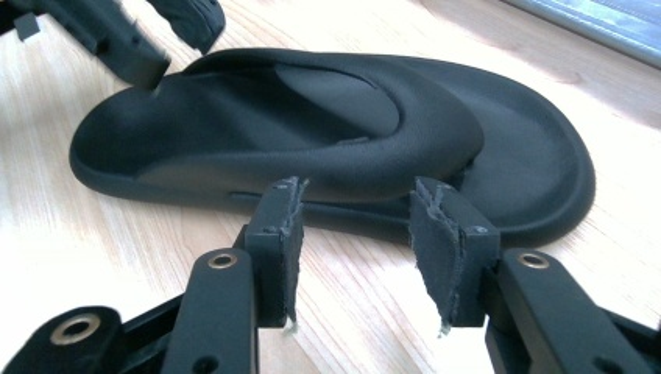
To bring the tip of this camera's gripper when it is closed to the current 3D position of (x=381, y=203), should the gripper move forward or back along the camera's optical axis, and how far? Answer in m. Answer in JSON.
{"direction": "forward", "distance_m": 0.041}

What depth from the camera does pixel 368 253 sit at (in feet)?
0.544

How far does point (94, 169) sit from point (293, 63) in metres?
0.131

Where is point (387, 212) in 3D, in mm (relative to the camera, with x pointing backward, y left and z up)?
(-153, -26, -12)

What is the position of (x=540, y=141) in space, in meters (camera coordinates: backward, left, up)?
(-0.165, -0.103, 0.022)

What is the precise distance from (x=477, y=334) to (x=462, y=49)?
6.93 inches

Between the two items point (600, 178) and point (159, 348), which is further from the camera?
point (600, 178)

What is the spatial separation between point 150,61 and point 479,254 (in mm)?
122

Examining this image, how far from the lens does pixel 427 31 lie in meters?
0.238

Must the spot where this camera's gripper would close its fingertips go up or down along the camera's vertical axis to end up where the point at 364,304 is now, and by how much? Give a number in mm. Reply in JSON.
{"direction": "down", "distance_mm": 47}

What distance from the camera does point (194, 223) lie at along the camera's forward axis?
0.192 metres

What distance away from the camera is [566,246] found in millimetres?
151

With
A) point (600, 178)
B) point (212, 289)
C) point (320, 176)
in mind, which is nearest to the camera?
point (212, 289)

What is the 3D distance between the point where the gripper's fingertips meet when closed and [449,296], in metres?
0.044

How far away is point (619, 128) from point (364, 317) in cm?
16.4

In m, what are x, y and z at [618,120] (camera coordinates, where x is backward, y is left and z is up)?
(-0.178, -0.153, 0.035)

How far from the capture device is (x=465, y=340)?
0.140m

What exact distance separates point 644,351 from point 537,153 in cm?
12.3

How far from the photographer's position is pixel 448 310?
7.8 cm

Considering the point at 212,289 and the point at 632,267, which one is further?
the point at 632,267

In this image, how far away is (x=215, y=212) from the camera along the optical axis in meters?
0.193

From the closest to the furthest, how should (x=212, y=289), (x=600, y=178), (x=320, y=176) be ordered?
(x=212, y=289)
(x=320, y=176)
(x=600, y=178)

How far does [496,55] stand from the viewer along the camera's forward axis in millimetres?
216

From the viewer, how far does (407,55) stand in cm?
23.0

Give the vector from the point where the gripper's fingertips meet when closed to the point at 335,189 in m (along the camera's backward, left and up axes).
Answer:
(-0.007, 0.007, 0.006)

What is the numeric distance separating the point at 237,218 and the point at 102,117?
11.3 centimetres
